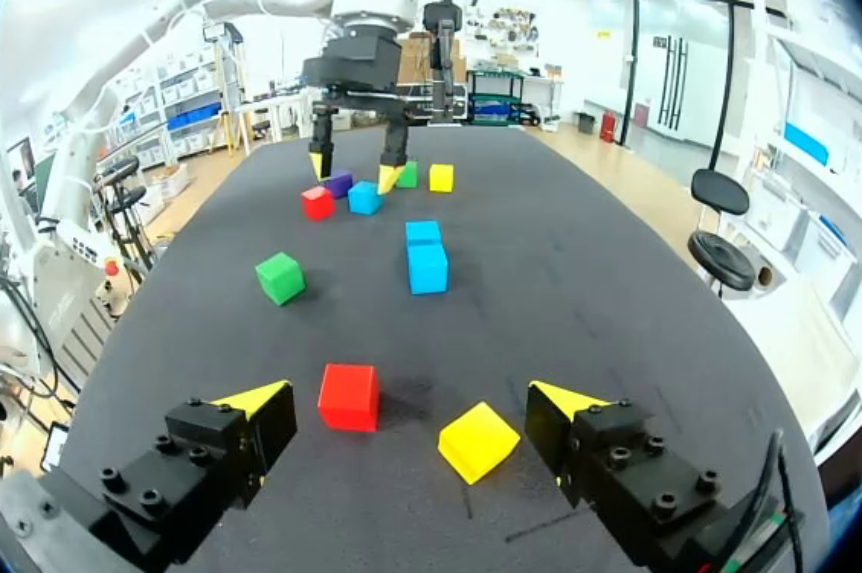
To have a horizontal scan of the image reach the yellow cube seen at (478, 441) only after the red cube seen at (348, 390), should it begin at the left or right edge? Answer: left
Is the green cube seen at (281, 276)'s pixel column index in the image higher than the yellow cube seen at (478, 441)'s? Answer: no
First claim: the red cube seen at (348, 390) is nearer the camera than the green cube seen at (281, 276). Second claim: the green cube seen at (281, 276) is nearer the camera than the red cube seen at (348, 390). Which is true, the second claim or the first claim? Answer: the first claim
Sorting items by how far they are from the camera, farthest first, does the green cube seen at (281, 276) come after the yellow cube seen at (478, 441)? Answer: no
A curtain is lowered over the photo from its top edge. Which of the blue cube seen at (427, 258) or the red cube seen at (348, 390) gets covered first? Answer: the blue cube
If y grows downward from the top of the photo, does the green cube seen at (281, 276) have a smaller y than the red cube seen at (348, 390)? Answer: yes
